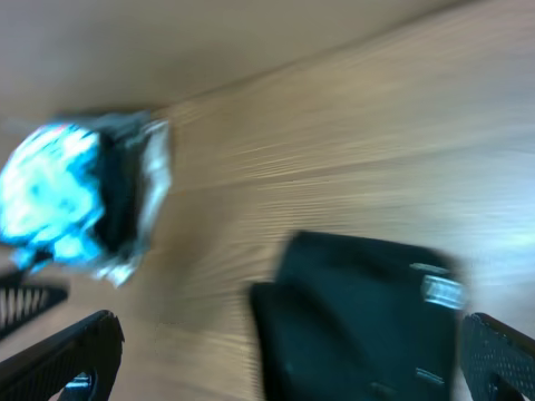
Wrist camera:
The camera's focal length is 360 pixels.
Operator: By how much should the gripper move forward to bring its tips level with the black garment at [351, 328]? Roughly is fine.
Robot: 0.21 metres ahead.
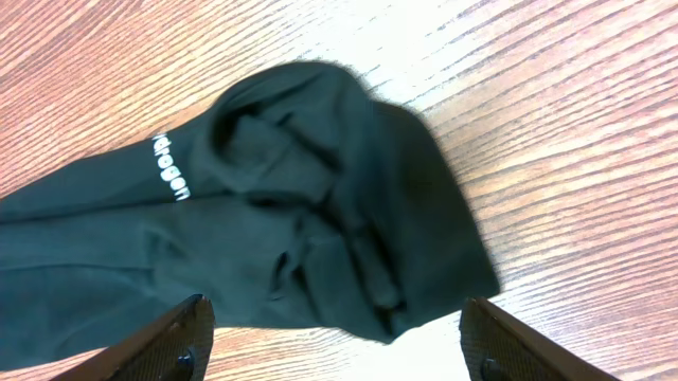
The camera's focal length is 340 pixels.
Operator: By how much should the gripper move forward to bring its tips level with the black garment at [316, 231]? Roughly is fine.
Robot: 0.13 metres ahead.
